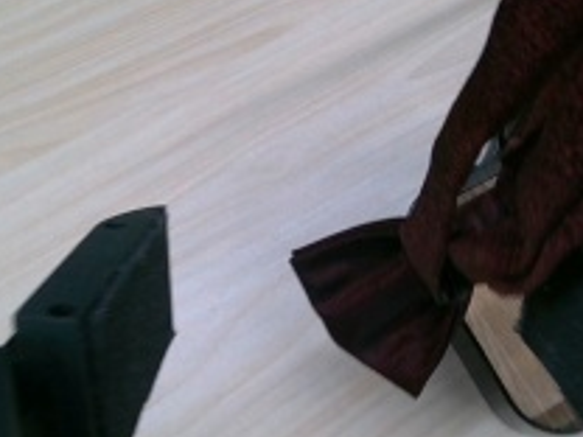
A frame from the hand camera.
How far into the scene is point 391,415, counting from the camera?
0.226 meters
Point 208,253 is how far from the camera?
0.258 meters
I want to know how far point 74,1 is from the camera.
0.317 meters
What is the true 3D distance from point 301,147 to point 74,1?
0.146 meters
